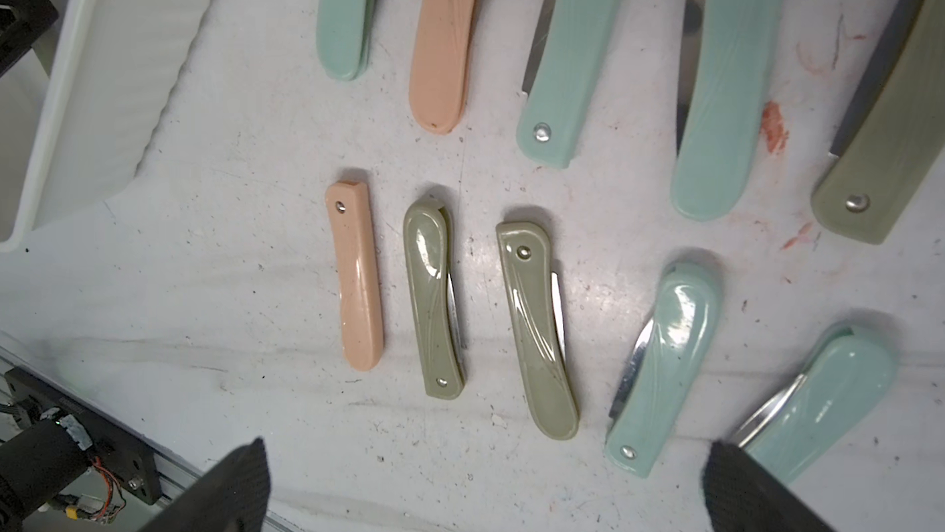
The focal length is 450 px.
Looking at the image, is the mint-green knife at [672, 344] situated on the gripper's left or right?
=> Right, no doubt.
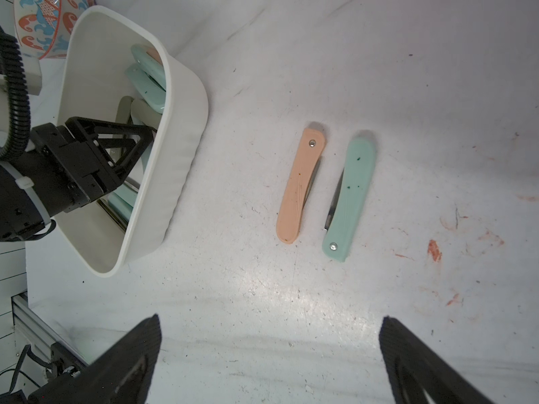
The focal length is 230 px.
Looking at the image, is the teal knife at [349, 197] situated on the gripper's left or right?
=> Right, no doubt.
